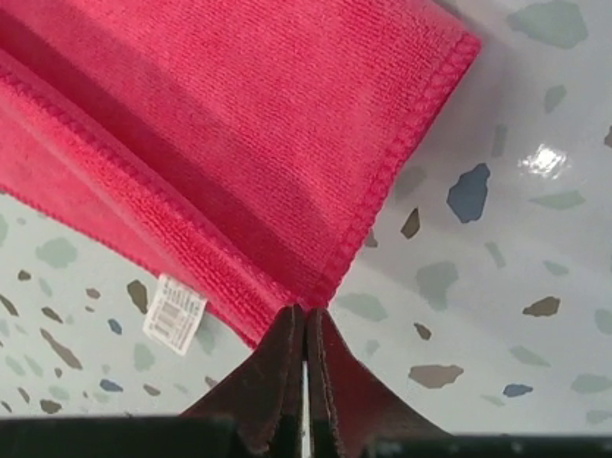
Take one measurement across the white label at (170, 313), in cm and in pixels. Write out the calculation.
Actual size ≈ 2.4 cm
Edges: (151, 304), (197, 327)
Size in pixels = √((197 − 151)² + (327 − 304)²) = 51 px
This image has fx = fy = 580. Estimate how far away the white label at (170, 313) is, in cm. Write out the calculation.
Depth = focal length × actual size ÷ size in pixels = 580 × 2.4 ÷ 51 = 27.3 cm
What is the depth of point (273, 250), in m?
0.18
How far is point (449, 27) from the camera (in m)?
0.16
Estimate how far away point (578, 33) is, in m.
0.15
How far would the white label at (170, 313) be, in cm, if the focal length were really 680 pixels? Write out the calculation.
Depth = focal length × actual size ÷ size in pixels = 680 × 2.4 ÷ 51 = 32.0 cm
